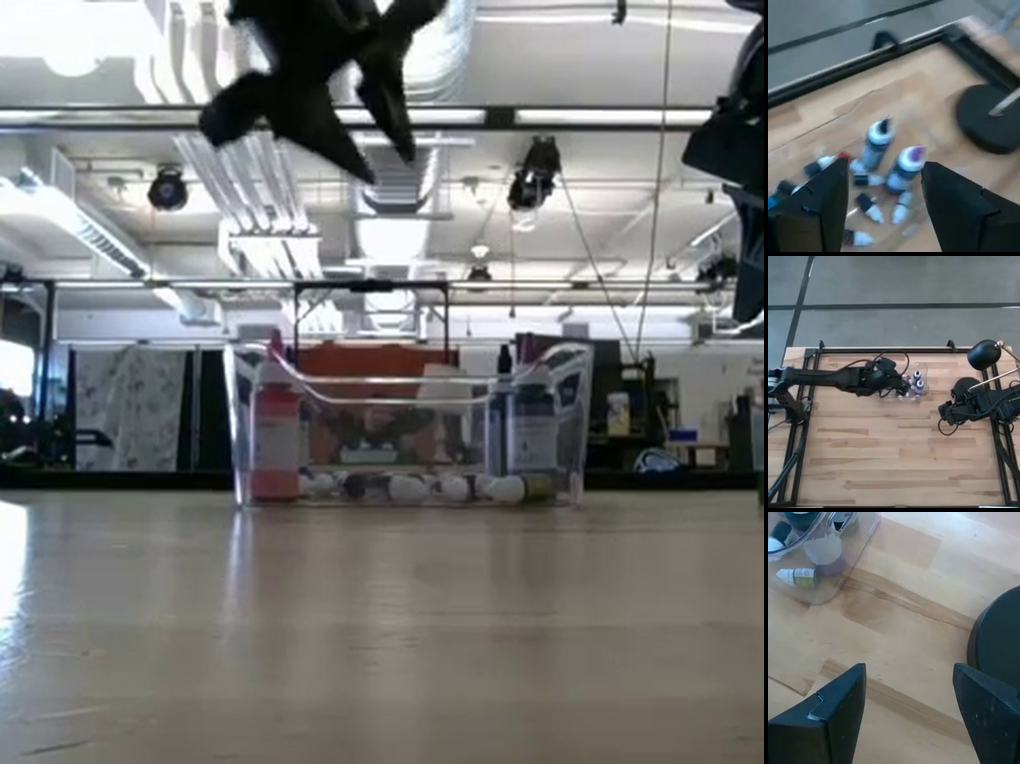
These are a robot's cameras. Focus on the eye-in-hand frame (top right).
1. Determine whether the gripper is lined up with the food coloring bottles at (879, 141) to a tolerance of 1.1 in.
No
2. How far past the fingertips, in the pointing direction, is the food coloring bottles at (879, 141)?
16.1 cm
